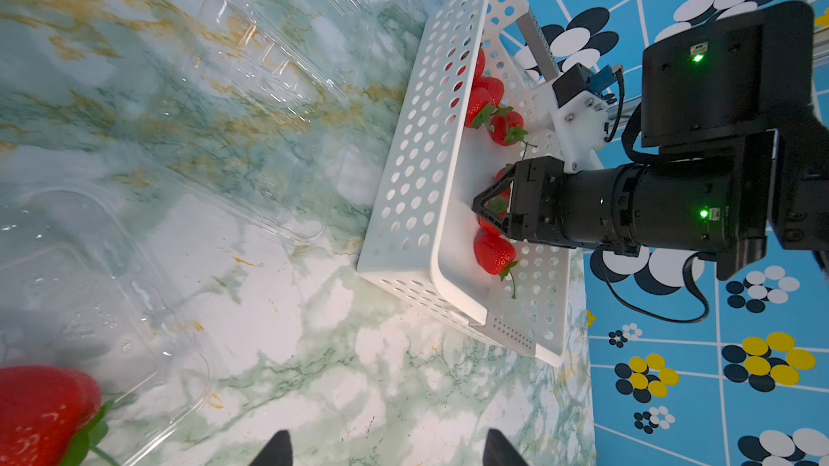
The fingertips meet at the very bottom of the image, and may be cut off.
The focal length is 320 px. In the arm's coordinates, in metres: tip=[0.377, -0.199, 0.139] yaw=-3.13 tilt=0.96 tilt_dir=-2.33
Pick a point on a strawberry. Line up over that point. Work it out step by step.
Strawberry: at (18, 424)
Going straight down, the gripper lands at: (228, 387)
Error right in the image ≈ -0.078 m
Error up in the image ≈ 0.003 m
Image right, in the arm's axes = (cos(yaw), sin(yaw)) = (cos(-3.13), sin(-3.13)) = (-1.000, -0.012)
Image up, in the arm's axes = (-sin(yaw), cos(yaw)) = (0.012, -1.000)
Move = error right · image right + error up · image up = -0.078 · (-1.000, -0.012) + 0.003 · (0.012, -1.000) = (0.078, -0.002) m
Goal = tip + move = (0.377, -0.199) + (0.078, -0.002) = (0.455, -0.201) m
Length of the move = √(0.078² + (-0.002)²) = 0.078 m
Lined up to begin with (within 0.02 m)? 0.078 ≥ 0.02, so no
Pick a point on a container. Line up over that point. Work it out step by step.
Container: at (252, 94)
Going straight down, the gripper lands at: (228, 387)
Error right in the image ≈ 0.000 m
Error up in the image ≈ 0.166 m
Image right, in the arm's axes = (cos(yaw), sin(yaw)) = (cos(-3.13), sin(-3.13)) = (-1.000, -0.012)
Image up, in the arm's axes = (-sin(yaw), cos(yaw)) = (0.012, -1.000)
Move = error right · image right + error up · image up = 0.000 · (-1.000, -0.012) + 0.166 · (0.012, -1.000) = (0.002, -0.166) m
Goal = tip + move = (0.377, -0.199) + (0.002, -0.166) = (0.379, -0.365) m
Length of the move = √(0.002² + (-0.166)²) = 0.166 m
Lined up to begin with (within 0.02 m)? 0.166 ≥ 0.02, so no
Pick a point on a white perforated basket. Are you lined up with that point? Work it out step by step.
White perforated basket: at (445, 162)
Going straight down, the gripper lands at: (228, 387)
Error right in the image ≈ 0.094 m
Error up in the image ≈ 0.128 m
Image right, in the arm's axes = (cos(yaw), sin(yaw)) = (cos(-3.13), sin(-3.13)) = (-1.000, -0.012)
Image up, in the arm's axes = (-sin(yaw), cos(yaw)) = (0.012, -1.000)
Move = error right · image right + error up · image up = 0.094 · (-1.000, -0.012) + 0.128 · (0.012, -1.000) = (-0.092, -0.129) m
Goal = tip + move = (0.377, -0.199) + (-0.092, -0.129) = (0.285, -0.328) m
Length of the move = √((-0.092)² + (-0.129)²) = 0.158 m
Lined up (within 0.02 m)? 0.158 ≥ 0.02, so no
